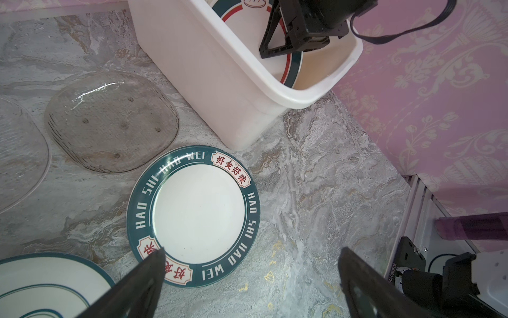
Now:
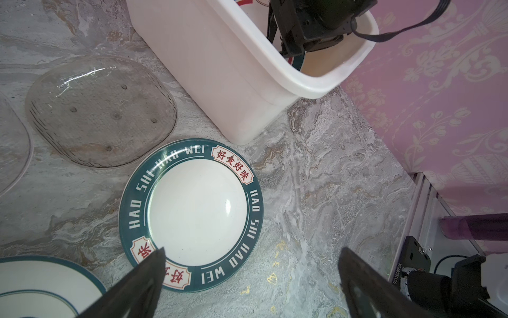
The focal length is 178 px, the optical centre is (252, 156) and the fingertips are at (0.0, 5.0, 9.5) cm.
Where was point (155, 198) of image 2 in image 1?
[160, 201]
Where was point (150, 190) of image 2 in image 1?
[154, 194]
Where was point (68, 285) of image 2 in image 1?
[81, 280]
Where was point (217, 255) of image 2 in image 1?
[216, 253]
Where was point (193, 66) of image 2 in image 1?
[193, 80]
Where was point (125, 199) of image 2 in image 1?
[132, 202]
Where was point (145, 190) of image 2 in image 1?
[150, 194]
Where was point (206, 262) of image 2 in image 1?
[206, 260]
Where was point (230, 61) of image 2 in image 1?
[226, 76]
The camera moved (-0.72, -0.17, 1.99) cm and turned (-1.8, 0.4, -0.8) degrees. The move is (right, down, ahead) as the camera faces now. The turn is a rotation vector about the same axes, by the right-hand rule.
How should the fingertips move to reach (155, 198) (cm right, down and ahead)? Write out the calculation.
Same point in image 1: (160, 201)
Lens distortion: small
Corrected for the turn = (160, 201) rotated by (1.8, -0.4, 0.8) degrees = (159, 194)
Shift in x = 159 − 155 = 4 px, too small to triangulate
Estimated depth ≈ 23.0 cm
Right of the camera ≈ -12.4 cm
Down from the camera ≈ 5.1 cm
From the fingertips = (right, down, depth) − fingertips = (-12.4, 5.1, 23.0) − (0.0, 5.0, 9.5) = (-12.4, 0.1, 13.5) cm
If I closed now, would that point be between the fingertips? no
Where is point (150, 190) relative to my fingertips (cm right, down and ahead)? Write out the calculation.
Same point in image 1: (154, 194)
Lens distortion: small
Corrected for the turn = (154, 194) rotated by (1.8, -0.4, 0.8) degrees = (152, 187)
Shift in y = 187 − 190 = -3 px, too small to triangulate
Estimated depth ≈ 22.8 cm
Right of the camera ≈ -13.0 cm
Down from the camera ≈ 4.1 cm
From the fingertips = (right, down, depth) − fingertips = (-13.0, 4.1, 22.8) − (0.0, 5.0, 9.5) = (-13.0, -0.9, 13.3) cm
If I closed now, would that point be between the fingertips? no
